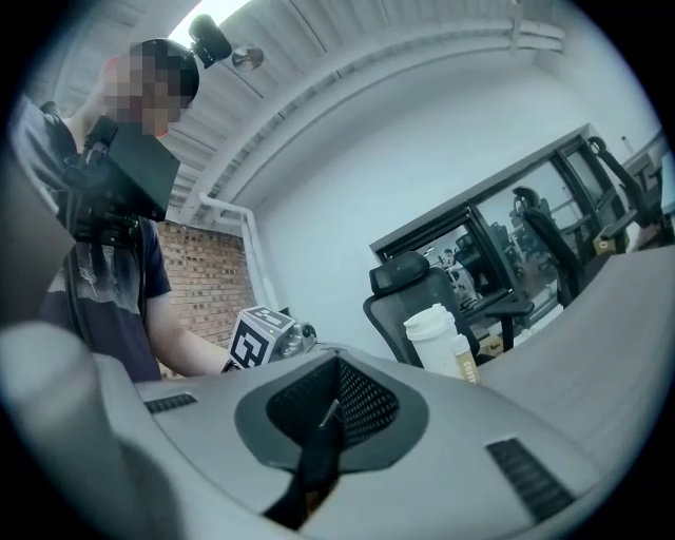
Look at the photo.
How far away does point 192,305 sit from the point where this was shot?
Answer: Around 102.5 cm.
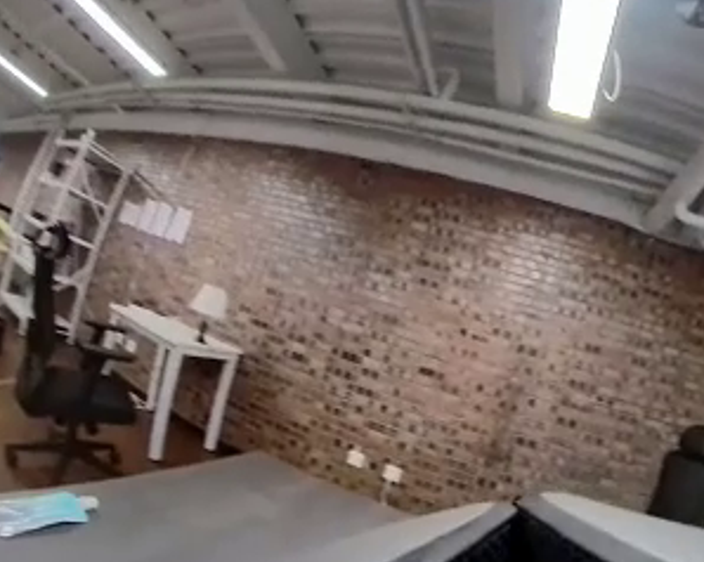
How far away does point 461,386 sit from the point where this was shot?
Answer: Around 198.9 cm.
